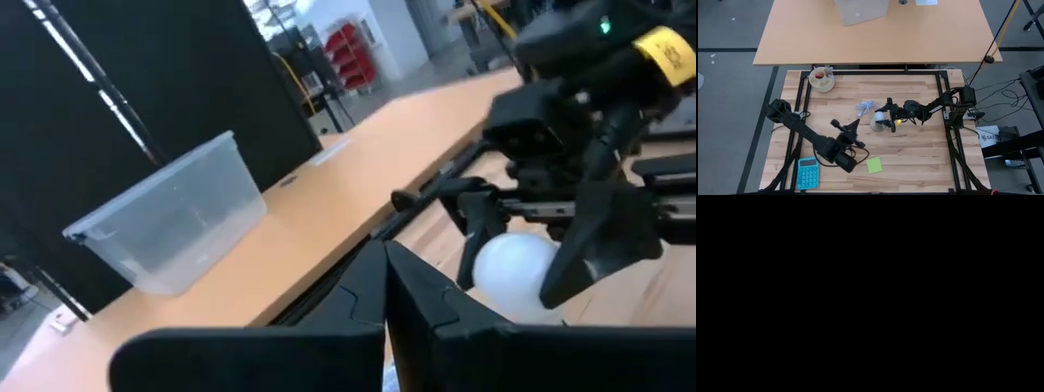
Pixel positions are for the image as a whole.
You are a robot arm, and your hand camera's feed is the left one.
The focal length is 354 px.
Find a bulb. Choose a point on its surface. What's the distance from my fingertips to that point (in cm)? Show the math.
Where the fingertips would meet: pixel (384, 262), depth ≈ 11.0 cm
Bulb: pixel (511, 267), depth ≈ 23.1 cm
Ahead = object depth − fingertip depth = 23.1 − 11.0 = 12.1 cm
Right of the fingertips ≈ 9.6 cm
Down from the fingertips ≈ 2.5 cm
Straight-line distance = √(ahead² + right² + down²) = √(12.1² + 9.6² + 2.5²) = 15.6 cm
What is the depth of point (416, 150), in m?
0.927
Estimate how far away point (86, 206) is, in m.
1.162
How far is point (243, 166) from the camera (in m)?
1.080
